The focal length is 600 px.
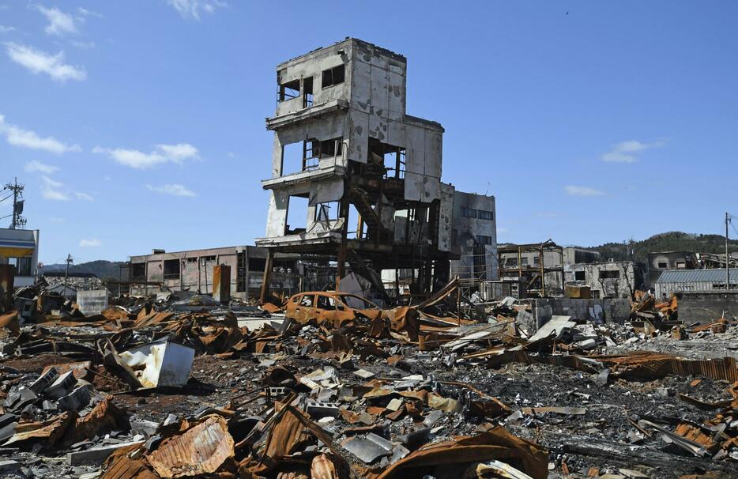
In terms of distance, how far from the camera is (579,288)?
997 inches

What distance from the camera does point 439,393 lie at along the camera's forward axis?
7.40 metres

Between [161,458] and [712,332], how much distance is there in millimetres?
16148

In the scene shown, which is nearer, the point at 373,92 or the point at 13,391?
the point at 13,391

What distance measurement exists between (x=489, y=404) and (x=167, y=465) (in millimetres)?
3525

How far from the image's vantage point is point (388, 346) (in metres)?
13.1

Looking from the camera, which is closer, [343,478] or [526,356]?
[343,478]

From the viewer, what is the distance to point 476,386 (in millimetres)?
8312

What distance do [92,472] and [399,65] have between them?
2663 centimetres

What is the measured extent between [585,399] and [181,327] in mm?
8680

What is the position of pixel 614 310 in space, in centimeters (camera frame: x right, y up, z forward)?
(803, -231, 1961)

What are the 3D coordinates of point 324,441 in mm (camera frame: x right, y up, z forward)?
(-368, -1666, 4945)

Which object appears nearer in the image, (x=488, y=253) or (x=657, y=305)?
(x=657, y=305)

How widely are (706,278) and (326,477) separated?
1801 inches

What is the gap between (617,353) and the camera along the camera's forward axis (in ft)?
40.0

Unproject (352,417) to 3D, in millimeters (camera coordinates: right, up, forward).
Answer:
(-189, -1978, 6652)

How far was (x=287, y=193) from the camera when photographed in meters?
29.8

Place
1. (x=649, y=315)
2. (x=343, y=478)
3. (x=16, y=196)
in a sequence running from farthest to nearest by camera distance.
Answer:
(x=16, y=196) → (x=649, y=315) → (x=343, y=478)

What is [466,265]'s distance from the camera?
50.6 m

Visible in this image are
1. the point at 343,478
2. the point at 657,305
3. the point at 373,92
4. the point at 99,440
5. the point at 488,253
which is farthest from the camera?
the point at 488,253

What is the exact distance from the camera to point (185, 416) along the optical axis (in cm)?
680

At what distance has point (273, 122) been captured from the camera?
98.3ft

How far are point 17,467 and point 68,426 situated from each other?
2.92 ft
